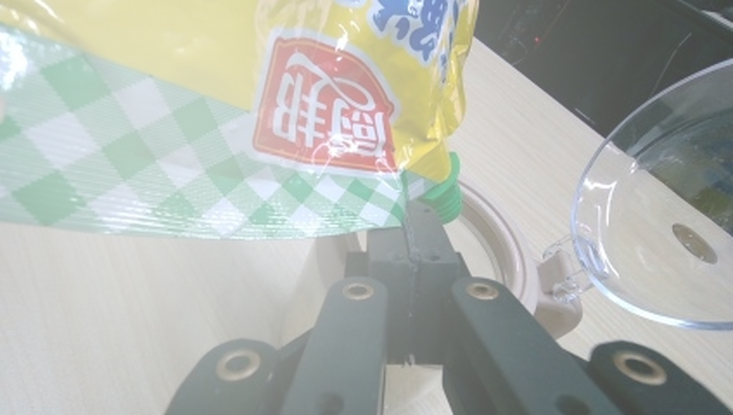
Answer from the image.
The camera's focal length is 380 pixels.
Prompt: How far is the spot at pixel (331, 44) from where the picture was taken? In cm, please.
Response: 8.5 cm

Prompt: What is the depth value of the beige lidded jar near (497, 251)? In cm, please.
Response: 14.6 cm

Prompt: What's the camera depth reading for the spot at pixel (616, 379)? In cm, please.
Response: 5.3 cm

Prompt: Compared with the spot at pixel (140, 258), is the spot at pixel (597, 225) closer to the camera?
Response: yes

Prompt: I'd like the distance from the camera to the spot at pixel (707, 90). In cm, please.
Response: 11.5 cm

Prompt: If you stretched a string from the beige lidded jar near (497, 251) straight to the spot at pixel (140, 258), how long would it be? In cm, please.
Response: 17.0 cm

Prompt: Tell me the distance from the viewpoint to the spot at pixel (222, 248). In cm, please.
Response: 20.7 cm

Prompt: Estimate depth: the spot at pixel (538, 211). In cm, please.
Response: 33.1 cm

